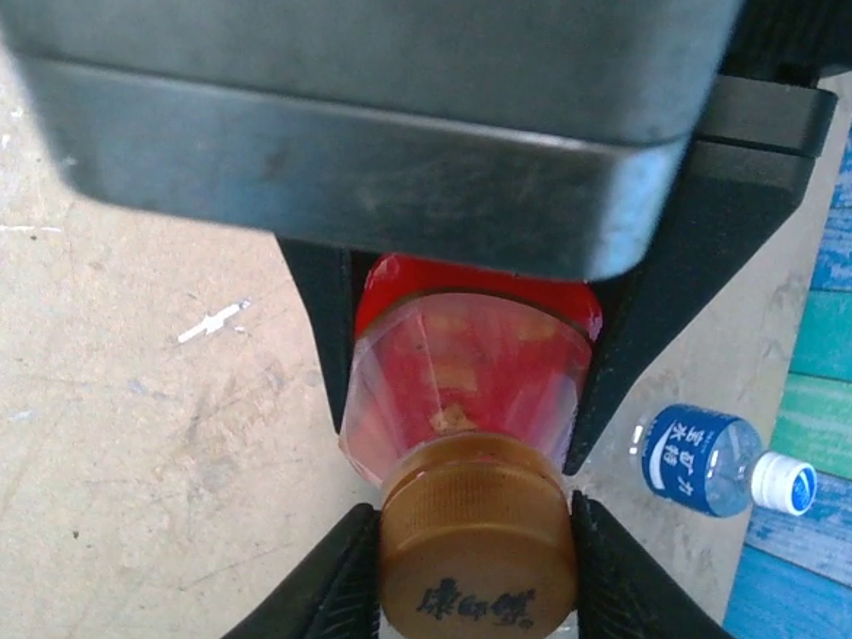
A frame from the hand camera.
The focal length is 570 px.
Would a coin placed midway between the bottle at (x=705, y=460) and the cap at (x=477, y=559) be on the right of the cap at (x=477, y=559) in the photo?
yes

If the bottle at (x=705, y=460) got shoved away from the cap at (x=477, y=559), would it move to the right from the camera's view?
yes

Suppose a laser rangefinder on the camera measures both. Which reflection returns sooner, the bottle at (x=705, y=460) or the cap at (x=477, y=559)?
the cap

